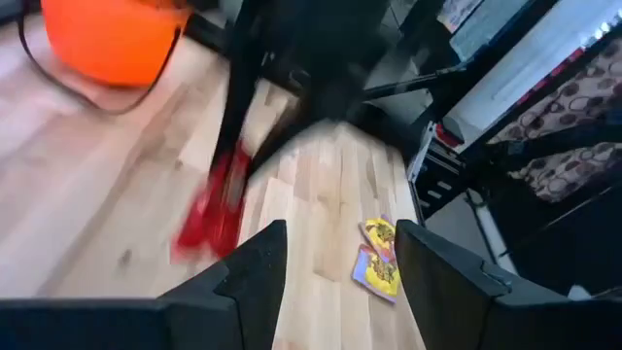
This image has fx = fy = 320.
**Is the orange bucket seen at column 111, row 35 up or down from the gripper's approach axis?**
up

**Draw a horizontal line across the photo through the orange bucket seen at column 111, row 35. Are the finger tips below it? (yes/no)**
yes

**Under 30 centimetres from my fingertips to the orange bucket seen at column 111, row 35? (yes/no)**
no

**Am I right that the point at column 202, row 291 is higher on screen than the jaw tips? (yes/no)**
no

